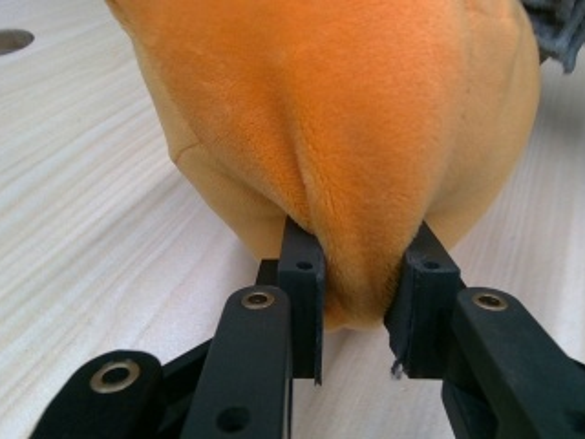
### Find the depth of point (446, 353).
Around 7.5 centimetres.

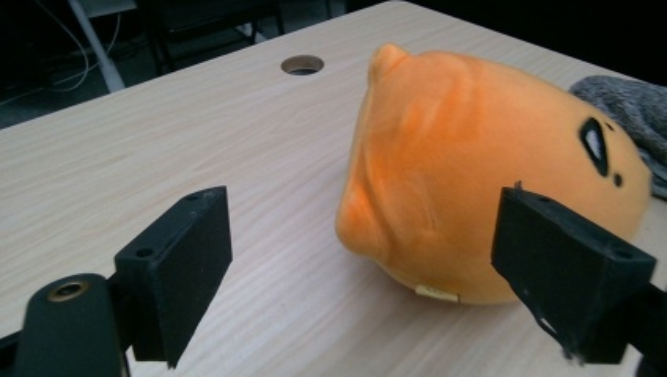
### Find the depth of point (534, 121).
Around 13.5 centimetres.

